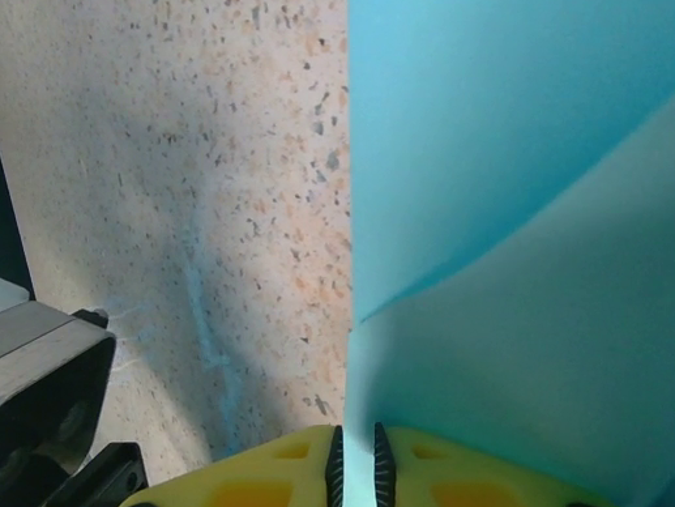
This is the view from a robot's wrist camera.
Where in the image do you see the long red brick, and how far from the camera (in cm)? The camera can't see the long red brick from here.
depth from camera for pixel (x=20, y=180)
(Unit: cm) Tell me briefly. The z-distance from the camera to pixel (x=20, y=180) is 44.7 cm.
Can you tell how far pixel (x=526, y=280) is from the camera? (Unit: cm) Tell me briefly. In this image, the depth of pixel (x=526, y=280) is roughly 6.3 cm.
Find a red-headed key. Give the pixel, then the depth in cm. No red-headed key in view, so I can't say.
